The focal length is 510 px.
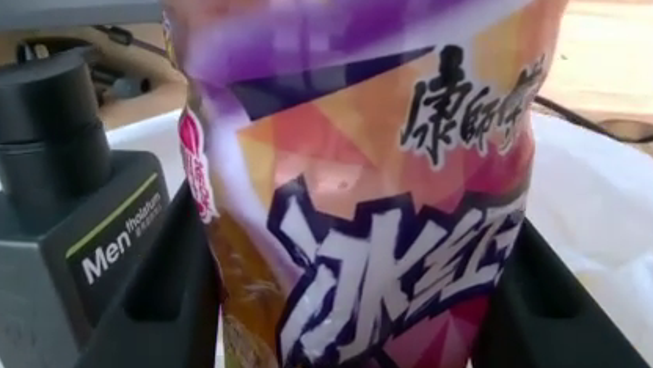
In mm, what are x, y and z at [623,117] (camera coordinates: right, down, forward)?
(216, -49, 382)

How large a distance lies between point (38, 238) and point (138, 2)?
32.4 centimetres

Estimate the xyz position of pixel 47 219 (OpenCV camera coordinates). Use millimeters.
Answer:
(-75, 10, 132)

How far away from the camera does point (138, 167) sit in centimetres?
15.8

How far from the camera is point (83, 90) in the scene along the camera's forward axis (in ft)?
0.453

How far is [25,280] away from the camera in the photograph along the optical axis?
13.1 centimetres

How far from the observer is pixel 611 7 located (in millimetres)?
371

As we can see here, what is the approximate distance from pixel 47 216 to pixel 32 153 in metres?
0.017

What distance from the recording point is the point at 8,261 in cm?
12.9

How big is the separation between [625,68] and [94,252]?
0.386 metres

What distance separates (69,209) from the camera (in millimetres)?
135

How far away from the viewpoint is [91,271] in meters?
0.140

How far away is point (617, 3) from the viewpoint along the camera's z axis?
0.369m

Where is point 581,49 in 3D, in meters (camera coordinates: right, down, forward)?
(0.189, -0.100, 0.388)

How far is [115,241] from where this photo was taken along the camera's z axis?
0.483 feet

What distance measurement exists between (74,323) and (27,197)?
37 mm
